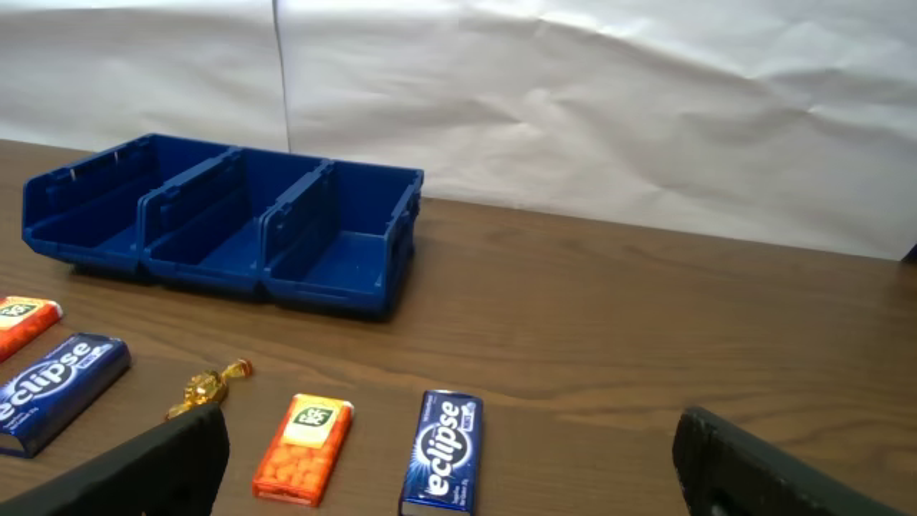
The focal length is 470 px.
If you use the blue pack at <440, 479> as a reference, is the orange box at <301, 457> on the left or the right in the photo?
left

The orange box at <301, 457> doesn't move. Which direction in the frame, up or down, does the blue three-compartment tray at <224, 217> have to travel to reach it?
down

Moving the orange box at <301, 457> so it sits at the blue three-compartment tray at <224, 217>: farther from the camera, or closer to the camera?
farther

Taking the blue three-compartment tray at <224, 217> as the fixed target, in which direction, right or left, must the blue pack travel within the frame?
left

